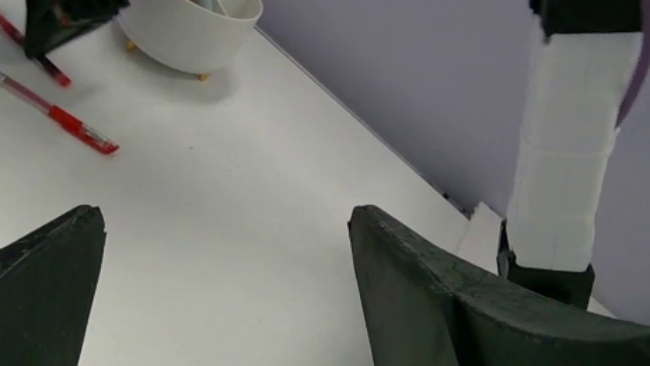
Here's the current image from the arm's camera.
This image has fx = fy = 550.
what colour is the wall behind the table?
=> The wall is a greyish purple.
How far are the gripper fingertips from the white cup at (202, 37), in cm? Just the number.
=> 44.7
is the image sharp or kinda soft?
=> It's a bit soft and grainy, with fairly dim lighting.
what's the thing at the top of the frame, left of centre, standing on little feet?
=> a rounded white pot or cup
